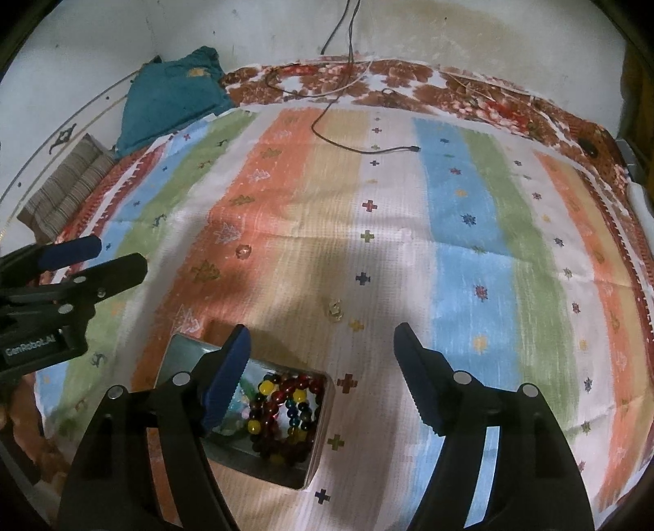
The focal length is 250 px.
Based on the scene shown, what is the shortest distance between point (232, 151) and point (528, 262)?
0.547 meters

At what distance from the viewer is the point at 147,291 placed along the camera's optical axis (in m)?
0.276

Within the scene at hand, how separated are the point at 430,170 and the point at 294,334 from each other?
332 mm

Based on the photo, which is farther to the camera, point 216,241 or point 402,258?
point 216,241

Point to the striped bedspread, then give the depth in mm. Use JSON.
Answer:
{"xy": [470, 204], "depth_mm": 322}

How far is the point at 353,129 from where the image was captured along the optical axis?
1.490 ft

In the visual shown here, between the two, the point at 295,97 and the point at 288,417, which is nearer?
the point at 288,417

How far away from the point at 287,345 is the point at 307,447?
0.102 meters

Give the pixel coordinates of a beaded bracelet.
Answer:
(286,409)

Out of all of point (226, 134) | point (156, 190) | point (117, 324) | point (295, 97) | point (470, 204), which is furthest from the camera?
point (295, 97)

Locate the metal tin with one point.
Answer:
(321, 429)

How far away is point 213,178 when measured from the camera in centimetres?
39.6

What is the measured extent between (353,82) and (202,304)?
28.05 inches

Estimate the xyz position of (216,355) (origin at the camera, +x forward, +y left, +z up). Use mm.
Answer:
(89, 44, -35)

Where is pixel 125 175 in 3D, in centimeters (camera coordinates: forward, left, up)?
(46.8, 52.6, 24.0)

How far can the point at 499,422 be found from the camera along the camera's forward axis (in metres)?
0.057

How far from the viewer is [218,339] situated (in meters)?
0.243

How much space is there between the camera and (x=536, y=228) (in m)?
0.296

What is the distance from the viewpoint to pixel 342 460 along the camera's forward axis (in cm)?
17.1

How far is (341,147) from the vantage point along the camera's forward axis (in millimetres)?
419
